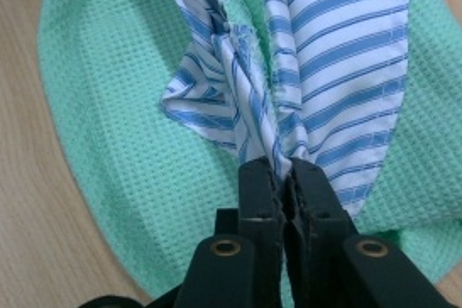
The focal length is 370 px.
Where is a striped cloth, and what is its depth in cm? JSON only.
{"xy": [315, 115], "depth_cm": 10.6}
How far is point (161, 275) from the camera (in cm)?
10.5
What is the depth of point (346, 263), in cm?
6.7
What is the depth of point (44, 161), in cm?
12.1
